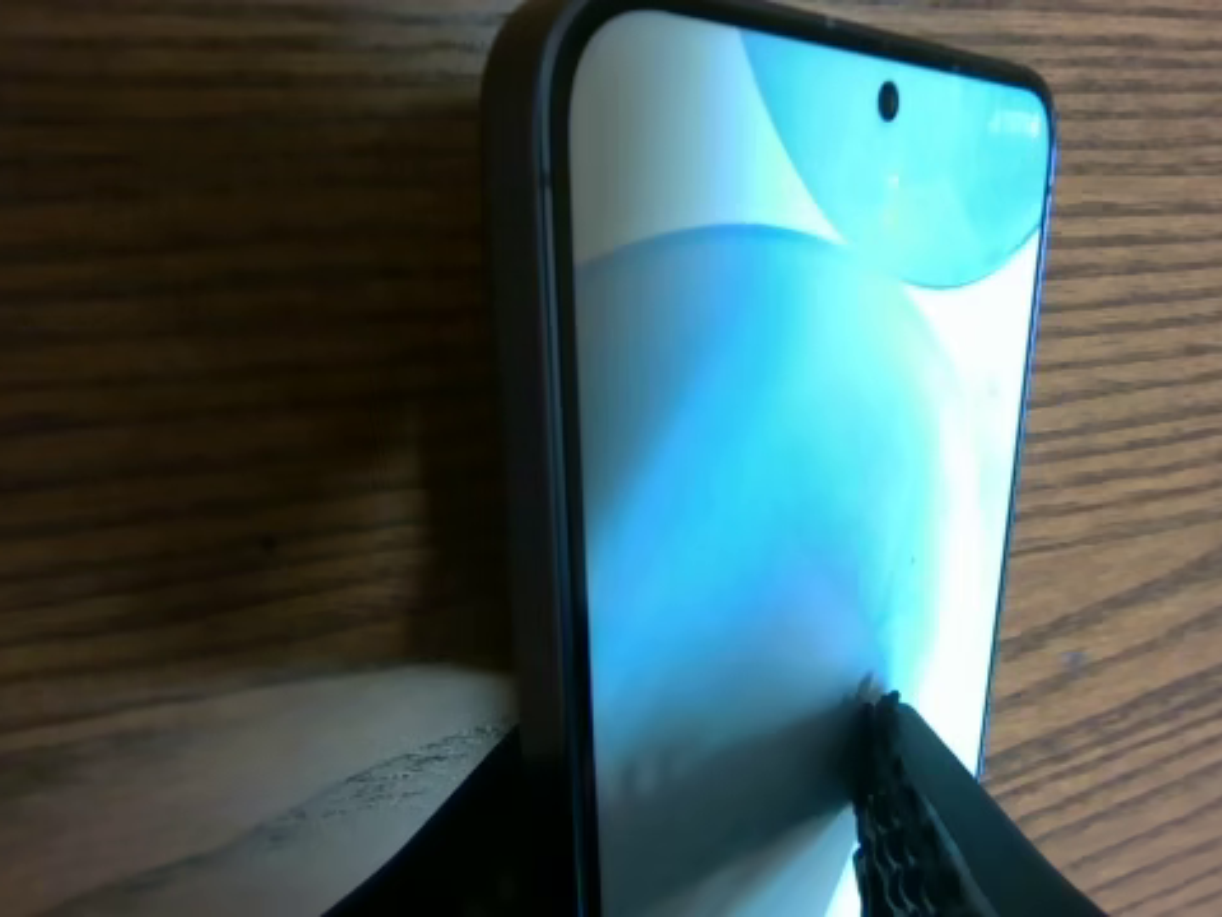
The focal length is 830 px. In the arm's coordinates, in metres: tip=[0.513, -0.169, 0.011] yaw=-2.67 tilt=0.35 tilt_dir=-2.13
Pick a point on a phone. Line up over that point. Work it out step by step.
Phone: at (772, 166)
Going straight down, the gripper lands at: (689, 753)
Offset right in the picture ≈ 0.003 m
Offset up in the picture ≈ 0.063 m
Picture right, in the arm's axes = (cos(yaw), sin(yaw)) = (cos(-2.67), sin(-2.67)) = (-0.891, -0.454)
Picture up, in the arm's axes = (-sin(yaw), cos(yaw)) = (0.454, -0.891)
Move = offset right · picture right + offset up · picture up = 0.003 · (-0.891, -0.454) + 0.063 · (0.454, -0.891) = (0.026, -0.057) m
New position = tip + move = (0.513, -0.169) + (0.026, -0.057) = (0.539, -0.226) m
Length of the move = √(0.026² + (-0.057)²) = 0.063 m
Lined up before the move (within 0.02 m)? 0.063 ≥ 0.02, so no
